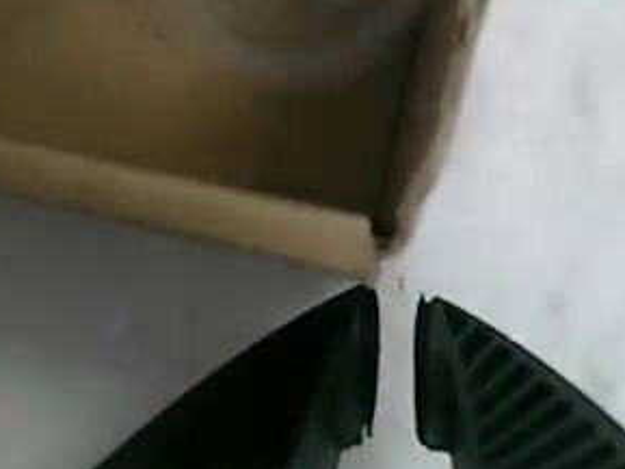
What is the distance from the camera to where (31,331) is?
6.19 inches

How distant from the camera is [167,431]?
0.371 feet

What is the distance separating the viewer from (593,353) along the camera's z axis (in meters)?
0.149

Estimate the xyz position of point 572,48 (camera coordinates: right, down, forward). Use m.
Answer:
(0.042, -0.030, 0.154)

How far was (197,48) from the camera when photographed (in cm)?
16.1

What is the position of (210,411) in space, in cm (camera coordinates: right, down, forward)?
(-1.2, 2.1, 11.6)

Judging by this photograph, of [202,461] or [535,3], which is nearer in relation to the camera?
[202,461]

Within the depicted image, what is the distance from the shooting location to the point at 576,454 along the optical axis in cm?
10.4

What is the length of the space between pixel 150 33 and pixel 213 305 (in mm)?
46

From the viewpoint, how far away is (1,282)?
0.517 ft

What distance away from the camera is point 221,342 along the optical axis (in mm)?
155

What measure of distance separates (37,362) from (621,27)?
10.6cm

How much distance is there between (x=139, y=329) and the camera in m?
0.156

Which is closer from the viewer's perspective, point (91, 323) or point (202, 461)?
point (202, 461)

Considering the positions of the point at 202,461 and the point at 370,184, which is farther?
the point at 370,184

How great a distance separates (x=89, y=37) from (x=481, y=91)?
2.50 inches

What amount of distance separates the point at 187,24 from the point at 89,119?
2.2 cm

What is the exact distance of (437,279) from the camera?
153mm

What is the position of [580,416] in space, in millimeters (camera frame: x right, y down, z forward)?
(31, 21, 111)
